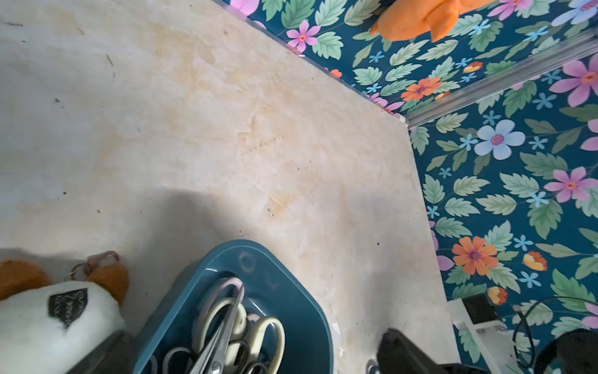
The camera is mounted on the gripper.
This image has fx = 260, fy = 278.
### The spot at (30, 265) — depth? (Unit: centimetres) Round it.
14 cm.

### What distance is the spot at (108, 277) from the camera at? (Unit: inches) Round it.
7 in.

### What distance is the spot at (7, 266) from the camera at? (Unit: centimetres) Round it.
13 cm.

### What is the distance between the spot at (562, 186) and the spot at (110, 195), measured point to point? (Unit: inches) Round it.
33 in.

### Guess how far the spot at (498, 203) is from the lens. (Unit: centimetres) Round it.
71 cm.

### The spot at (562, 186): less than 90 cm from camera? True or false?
True.

